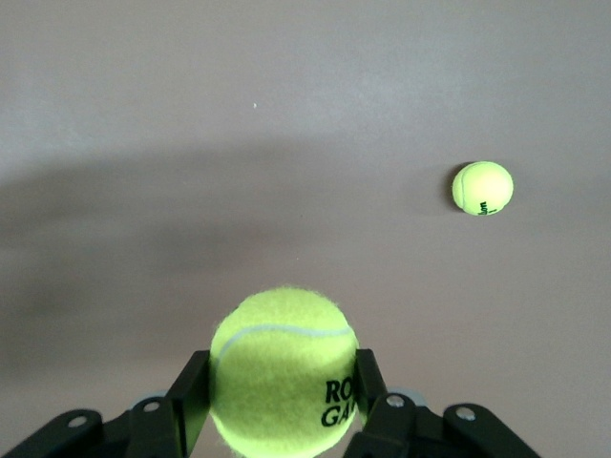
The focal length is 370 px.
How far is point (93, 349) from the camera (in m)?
0.556
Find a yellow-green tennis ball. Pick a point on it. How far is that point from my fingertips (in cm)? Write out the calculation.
Where the fingertips would meet: at (283, 364), depth ≈ 16.4 cm
Yellow-green tennis ball: at (283, 352), depth ≈ 13.0 cm
Forward = object depth − fingertip depth = 13.0 − 16.4 = -3.4 cm
Right of the fingertips ≈ 0.2 cm
Down from the fingertips ≈ -1.7 cm
Total distance = √(forward² + right² + down²) = √((-3.4)² + 0.2² + (-1.7)²) = 3.8 cm
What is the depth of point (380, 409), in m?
0.110
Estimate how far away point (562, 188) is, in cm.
48.9
